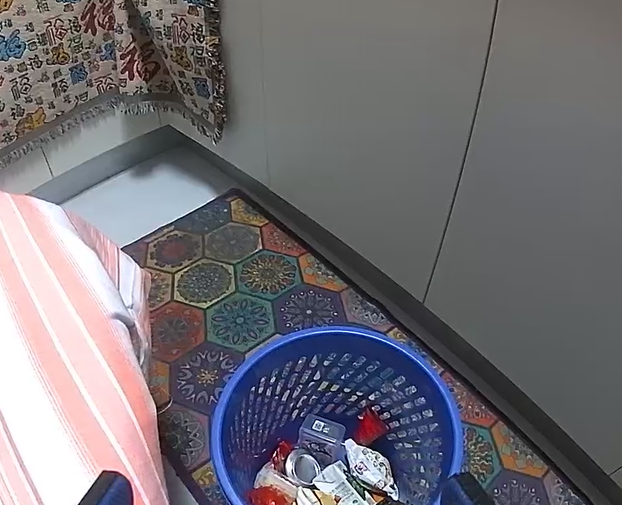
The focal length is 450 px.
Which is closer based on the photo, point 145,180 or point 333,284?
point 333,284

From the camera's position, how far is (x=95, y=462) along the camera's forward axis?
168mm

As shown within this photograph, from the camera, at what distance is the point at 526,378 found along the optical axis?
23.31 inches

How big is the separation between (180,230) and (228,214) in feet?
0.399

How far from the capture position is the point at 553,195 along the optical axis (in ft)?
1.475

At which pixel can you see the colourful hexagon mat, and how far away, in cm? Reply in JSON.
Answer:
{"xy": [249, 279], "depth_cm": 89.8}

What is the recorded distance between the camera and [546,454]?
24.10 inches

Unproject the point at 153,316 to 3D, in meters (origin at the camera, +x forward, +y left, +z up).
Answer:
(0.825, 0.308, -0.118)

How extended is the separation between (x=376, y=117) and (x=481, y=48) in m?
0.209

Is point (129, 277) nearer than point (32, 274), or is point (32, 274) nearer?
point (32, 274)

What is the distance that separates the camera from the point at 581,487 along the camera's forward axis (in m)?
0.552

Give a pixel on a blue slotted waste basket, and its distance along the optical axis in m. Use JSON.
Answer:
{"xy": [335, 438], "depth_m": 0.574}

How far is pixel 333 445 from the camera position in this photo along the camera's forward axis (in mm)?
570

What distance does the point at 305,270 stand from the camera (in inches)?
36.17

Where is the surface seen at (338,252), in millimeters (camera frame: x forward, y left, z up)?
(887, -54, 1)

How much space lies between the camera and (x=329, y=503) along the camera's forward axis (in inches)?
19.74

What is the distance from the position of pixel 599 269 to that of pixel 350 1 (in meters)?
0.456

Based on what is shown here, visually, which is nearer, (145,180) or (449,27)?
(449,27)
